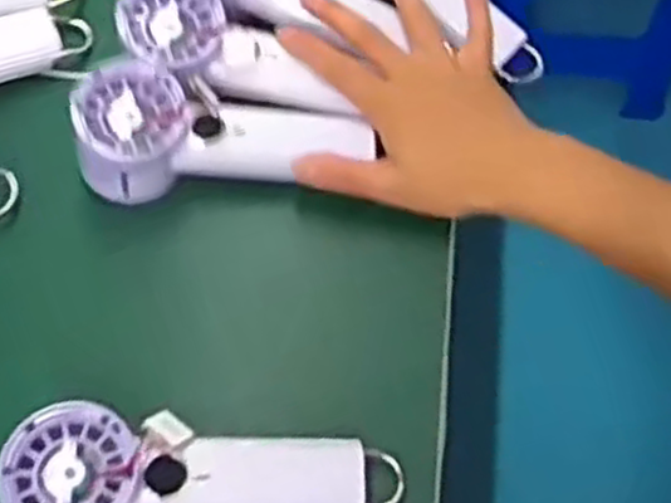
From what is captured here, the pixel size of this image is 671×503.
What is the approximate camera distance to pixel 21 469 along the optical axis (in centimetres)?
46.0

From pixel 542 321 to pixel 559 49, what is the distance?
1.427 ft

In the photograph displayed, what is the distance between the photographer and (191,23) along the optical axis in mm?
565

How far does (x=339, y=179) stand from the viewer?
551 mm

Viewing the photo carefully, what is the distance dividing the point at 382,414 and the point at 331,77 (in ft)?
0.684

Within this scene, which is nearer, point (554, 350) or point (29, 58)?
point (29, 58)

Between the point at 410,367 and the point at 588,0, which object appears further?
the point at 588,0

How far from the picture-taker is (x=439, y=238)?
1.885 feet

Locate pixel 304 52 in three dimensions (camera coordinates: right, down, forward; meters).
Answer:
(-0.019, -0.121, 0.563)

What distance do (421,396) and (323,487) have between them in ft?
0.370

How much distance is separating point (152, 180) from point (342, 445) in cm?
19.0

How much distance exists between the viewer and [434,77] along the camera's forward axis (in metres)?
0.567

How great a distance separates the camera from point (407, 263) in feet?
1.907

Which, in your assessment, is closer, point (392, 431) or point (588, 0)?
point (392, 431)

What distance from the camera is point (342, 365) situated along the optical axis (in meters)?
0.587

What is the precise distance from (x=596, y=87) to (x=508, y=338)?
0.416 m

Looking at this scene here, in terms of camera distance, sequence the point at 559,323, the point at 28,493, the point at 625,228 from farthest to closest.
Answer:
1. the point at 559,323
2. the point at 625,228
3. the point at 28,493

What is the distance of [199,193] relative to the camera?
577 millimetres

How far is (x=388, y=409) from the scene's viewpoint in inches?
22.95

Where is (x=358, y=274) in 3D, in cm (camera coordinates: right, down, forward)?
(1.5, 1.4, 58.7)

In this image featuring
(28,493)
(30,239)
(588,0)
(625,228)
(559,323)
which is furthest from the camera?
(588,0)

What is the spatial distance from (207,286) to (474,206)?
17.0 centimetres

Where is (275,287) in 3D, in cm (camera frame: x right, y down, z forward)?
(-3.7, 2.2, 58.6)
